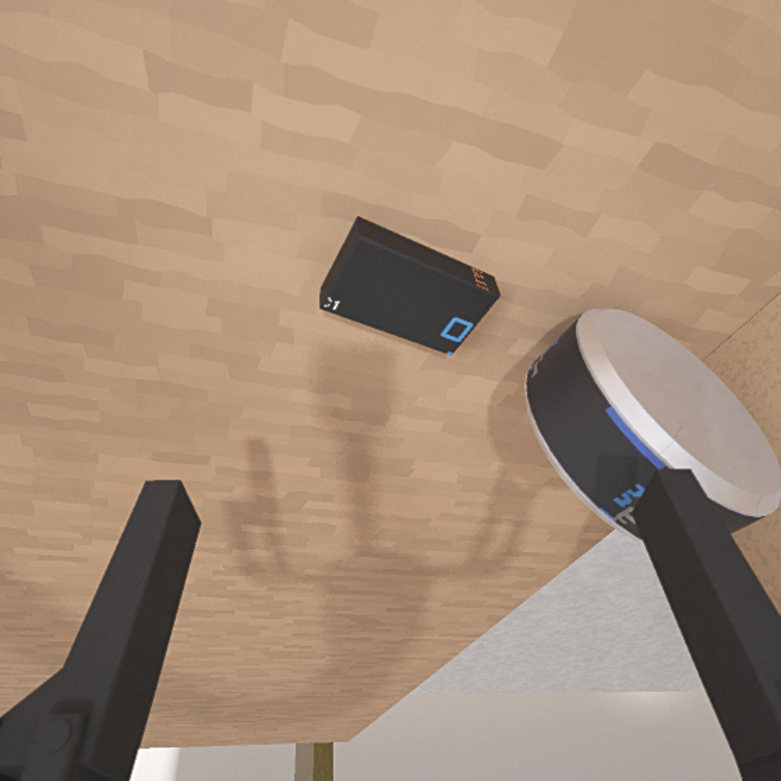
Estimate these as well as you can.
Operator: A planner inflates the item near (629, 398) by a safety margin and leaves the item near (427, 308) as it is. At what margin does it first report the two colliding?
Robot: 0.026m.
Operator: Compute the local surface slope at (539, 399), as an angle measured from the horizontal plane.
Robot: 87°.
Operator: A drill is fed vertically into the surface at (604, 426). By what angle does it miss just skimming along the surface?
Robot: 26°.
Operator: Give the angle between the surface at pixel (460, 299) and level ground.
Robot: 0°.
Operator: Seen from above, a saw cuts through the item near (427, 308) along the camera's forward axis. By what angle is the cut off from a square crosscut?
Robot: 28°.
